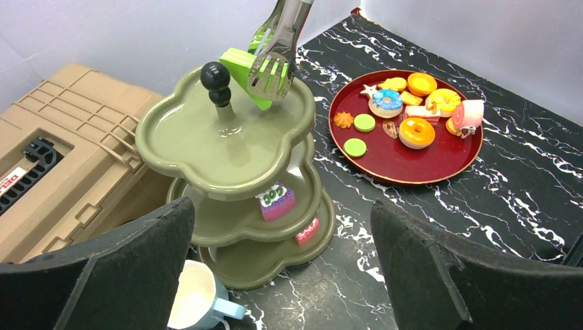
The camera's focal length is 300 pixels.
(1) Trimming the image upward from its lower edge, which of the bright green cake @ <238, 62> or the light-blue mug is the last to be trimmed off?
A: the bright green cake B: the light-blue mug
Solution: A
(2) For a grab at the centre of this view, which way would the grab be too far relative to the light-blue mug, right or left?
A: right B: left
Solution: A
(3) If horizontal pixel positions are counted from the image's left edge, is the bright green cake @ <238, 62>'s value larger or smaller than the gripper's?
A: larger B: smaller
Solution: B
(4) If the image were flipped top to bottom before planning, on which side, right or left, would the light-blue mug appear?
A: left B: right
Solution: A
